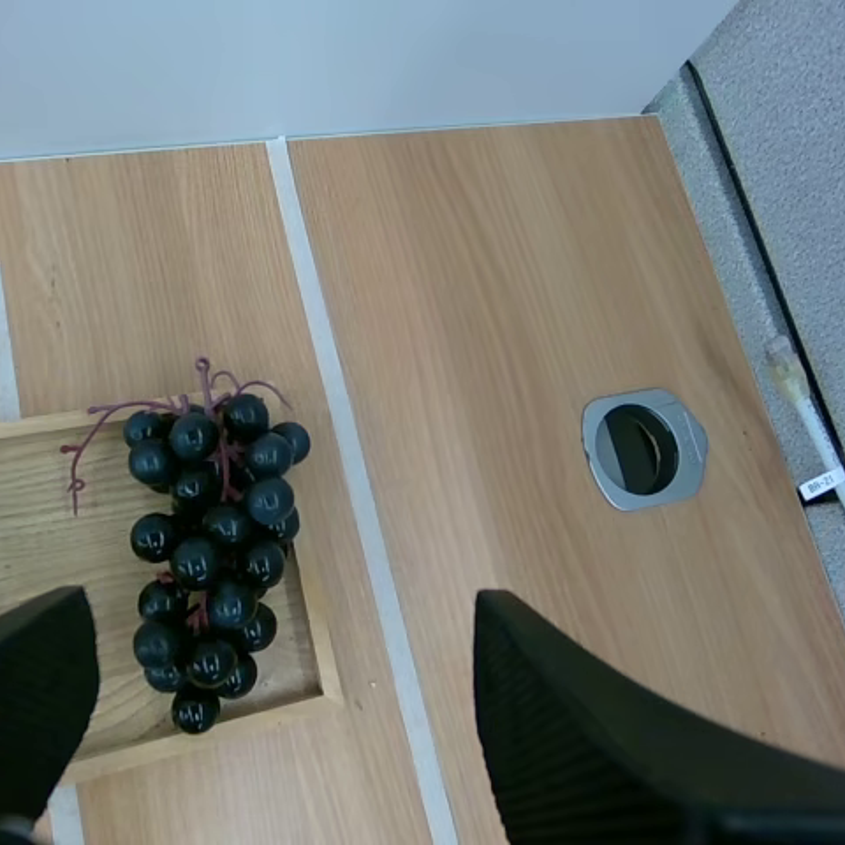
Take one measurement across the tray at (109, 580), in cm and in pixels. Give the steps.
True span ~ 15.8 cm
Edge pixels: (80, 413), (142, 763)
Apparent span = sqrt((142 - 80)**2 + (763 - 413)**2) = 355 px
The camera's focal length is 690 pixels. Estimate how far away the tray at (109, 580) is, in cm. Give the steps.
Depth = focal length * true span / apparent span = 690 * 15.8 / 355 = 30.7 cm
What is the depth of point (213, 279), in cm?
37.3
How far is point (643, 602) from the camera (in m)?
0.38
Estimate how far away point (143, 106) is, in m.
0.35
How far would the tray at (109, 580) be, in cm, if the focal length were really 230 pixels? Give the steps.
Depth = focal length * true span / apparent span = 230 * 15.8 / 355 = 10.2 cm
